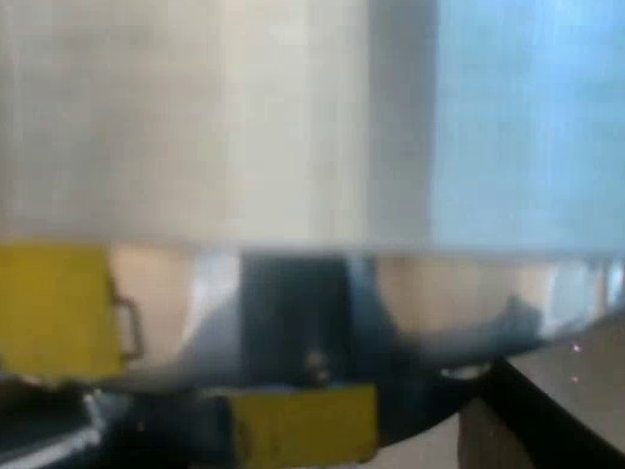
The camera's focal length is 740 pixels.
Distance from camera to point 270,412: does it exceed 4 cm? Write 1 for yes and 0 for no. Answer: 1
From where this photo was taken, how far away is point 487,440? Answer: It's roughly 9.0 cm from the lens.
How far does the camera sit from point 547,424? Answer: Somewhere near 7.9 cm.
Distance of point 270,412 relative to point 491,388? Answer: I get 3.0 cm.
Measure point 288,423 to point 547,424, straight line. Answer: Looks like 2.8 cm.
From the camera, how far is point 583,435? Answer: Roughly 7.7 cm.
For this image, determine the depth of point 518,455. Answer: About 7.9 cm from the camera.
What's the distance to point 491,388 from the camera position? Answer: Somewhere near 9.0 cm.
